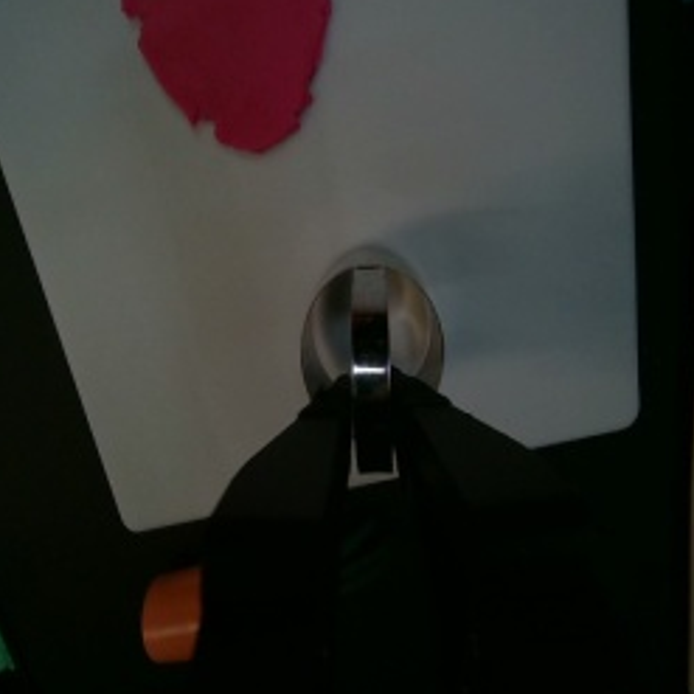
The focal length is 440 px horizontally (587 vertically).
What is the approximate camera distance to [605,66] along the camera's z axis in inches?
7.36

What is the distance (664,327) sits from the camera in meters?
0.211

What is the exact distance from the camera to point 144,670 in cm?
28.6

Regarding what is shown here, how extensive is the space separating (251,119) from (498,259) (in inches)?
4.94

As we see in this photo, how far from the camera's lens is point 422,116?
198 mm

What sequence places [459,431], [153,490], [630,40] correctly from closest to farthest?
[459,431] → [630,40] → [153,490]

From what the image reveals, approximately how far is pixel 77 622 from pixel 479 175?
12.39 inches

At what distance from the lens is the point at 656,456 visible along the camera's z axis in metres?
0.228

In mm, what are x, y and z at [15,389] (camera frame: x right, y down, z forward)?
(-187, 18, 243)

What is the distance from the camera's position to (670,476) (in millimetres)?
230

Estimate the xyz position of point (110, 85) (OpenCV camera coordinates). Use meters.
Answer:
(-0.110, -0.091, 0.202)

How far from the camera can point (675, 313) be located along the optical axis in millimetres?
209

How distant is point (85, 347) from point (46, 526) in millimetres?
98

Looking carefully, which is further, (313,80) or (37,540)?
(37,540)

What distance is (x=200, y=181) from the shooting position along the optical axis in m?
0.210

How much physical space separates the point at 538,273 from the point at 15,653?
1.211 ft

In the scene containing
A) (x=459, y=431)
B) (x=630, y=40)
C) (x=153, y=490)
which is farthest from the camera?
(x=153, y=490)

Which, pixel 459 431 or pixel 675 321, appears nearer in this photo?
pixel 459 431

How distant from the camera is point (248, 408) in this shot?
0.773 feet

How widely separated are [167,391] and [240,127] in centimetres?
11.1

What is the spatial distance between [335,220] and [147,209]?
0.306 ft

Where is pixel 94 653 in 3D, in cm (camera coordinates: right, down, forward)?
(-16.7, 15.2, 28.6)
